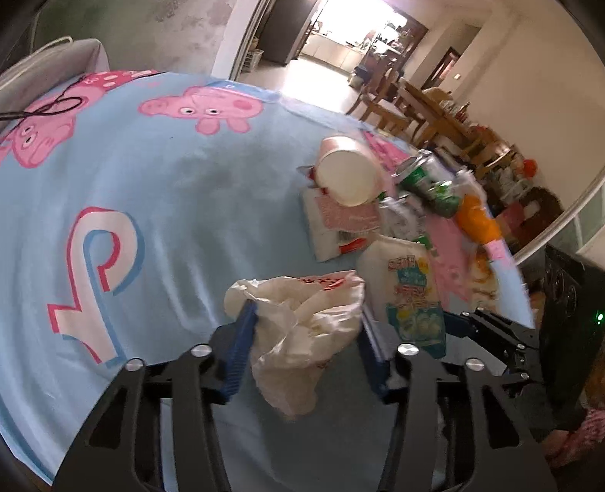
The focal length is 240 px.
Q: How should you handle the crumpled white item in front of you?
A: Close your fingers gently around its middle and lift it slowly, as it looks thin and may tear.
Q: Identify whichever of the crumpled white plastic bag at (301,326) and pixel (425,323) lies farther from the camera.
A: pixel (425,323)
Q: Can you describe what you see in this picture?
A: A crumpled white bag sits between two black gripper fingers above a light blue cloth with pink cartoon pigs, with a paper cup, a green can and other litter behind it and a room with wooden furniture in the background.
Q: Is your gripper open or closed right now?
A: Open, around a crumpled bag
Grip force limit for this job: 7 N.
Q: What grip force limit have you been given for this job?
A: 7 N
